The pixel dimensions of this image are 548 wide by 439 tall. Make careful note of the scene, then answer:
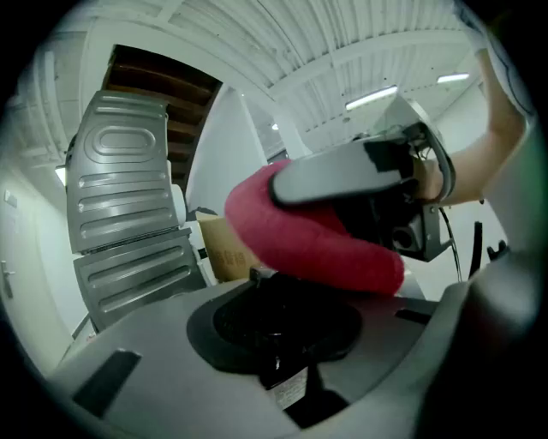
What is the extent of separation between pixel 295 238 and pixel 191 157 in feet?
6.659

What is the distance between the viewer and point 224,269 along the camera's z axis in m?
0.743

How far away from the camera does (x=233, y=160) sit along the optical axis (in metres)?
1.335

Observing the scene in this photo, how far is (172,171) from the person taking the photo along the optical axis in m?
1.482

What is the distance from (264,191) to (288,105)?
2793mm

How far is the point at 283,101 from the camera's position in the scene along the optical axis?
5.953ft

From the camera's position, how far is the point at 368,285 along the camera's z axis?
0.204 ft

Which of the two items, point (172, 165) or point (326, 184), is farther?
point (172, 165)

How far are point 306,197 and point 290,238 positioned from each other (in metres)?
0.028

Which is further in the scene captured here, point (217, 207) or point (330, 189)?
point (217, 207)

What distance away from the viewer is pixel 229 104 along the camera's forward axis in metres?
1.245

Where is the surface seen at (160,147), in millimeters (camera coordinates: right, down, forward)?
(-567, -342, 490)

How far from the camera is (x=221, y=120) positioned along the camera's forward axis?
1345mm

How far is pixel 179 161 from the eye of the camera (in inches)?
61.56

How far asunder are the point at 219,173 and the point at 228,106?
2.810 feet

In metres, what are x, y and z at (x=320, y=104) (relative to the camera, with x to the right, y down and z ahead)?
(1.005, -2.282, 2.075)

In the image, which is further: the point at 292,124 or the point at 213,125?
the point at 292,124
